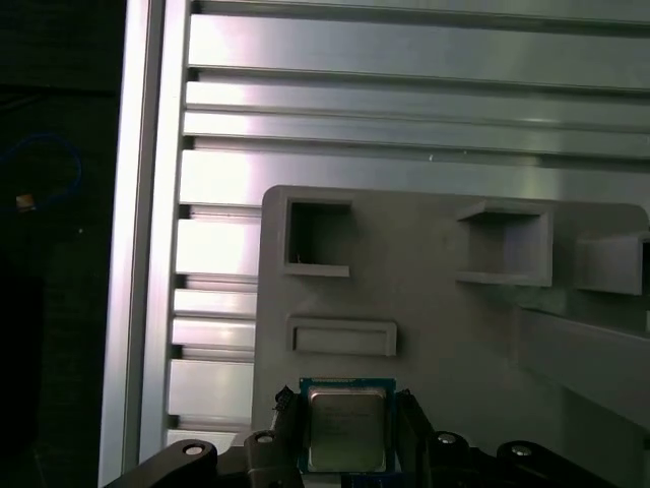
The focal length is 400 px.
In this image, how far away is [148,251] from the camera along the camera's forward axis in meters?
0.23

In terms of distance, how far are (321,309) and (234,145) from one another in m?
0.11

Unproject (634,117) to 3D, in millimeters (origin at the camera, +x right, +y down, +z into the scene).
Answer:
(181, -77, 233)

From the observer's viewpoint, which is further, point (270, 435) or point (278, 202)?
point (278, 202)

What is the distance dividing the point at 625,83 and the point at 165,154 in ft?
0.89

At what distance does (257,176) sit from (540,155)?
6.50 inches

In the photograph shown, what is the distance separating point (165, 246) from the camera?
0.23m

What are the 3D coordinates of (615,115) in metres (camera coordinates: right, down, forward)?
(0.170, -0.078, 0.233)

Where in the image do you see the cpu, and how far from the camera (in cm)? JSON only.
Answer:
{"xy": [346, 432], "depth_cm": 14.4}

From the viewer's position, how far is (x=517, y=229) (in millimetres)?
207

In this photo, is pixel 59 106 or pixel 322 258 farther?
pixel 59 106

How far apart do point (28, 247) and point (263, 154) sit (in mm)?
1152

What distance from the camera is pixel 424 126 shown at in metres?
0.23

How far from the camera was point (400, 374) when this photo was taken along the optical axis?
22.0 centimetres

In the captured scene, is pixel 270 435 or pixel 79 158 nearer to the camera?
pixel 270 435

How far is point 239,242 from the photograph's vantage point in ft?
0.75

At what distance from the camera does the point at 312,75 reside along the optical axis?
0.766 feet

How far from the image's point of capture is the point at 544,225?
18.4cm
